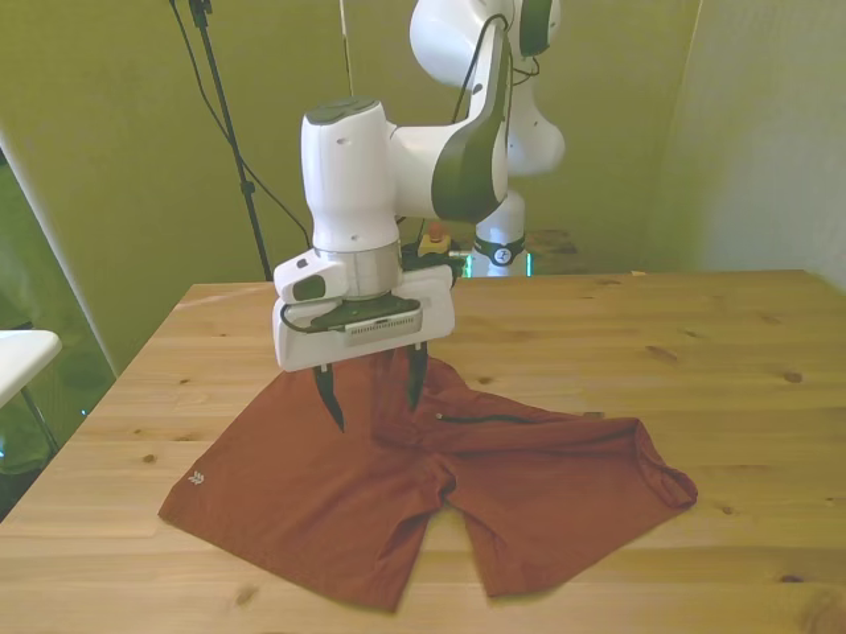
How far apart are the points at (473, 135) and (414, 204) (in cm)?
9.0
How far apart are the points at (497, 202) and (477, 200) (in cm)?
2.9
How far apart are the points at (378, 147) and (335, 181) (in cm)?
5.0
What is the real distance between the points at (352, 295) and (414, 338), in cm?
10.4
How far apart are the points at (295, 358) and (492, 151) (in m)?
0.29
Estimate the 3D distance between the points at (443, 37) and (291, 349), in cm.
40.0
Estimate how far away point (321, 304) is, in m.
0.51
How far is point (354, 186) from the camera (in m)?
0.46
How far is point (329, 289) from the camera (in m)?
0.50
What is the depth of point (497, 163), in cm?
50.1
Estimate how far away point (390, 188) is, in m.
0.48
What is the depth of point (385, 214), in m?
0.49
